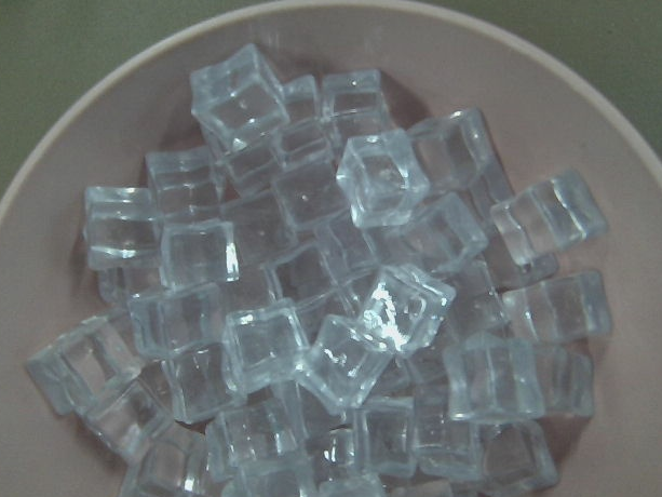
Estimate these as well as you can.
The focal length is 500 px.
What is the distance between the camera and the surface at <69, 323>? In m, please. 0.167 m
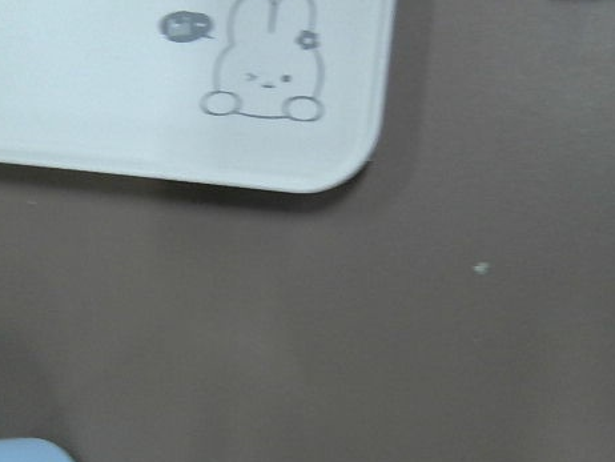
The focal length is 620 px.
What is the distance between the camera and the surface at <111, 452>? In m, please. 0.294 m
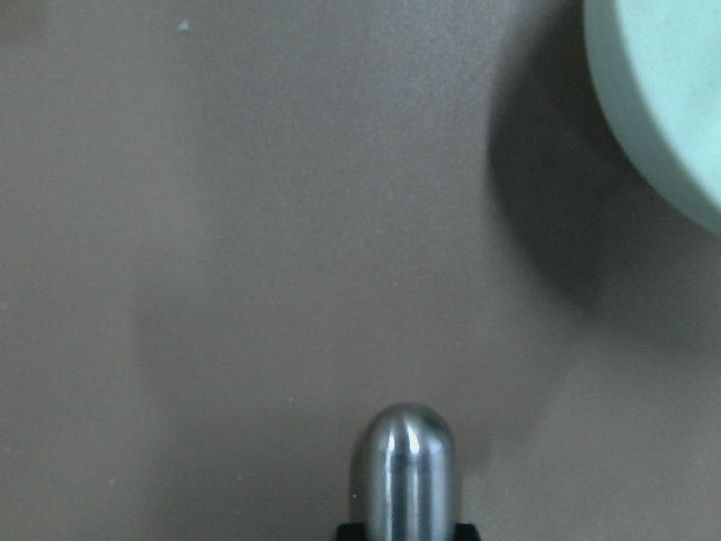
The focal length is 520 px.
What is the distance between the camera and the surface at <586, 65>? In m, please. 0.153 m
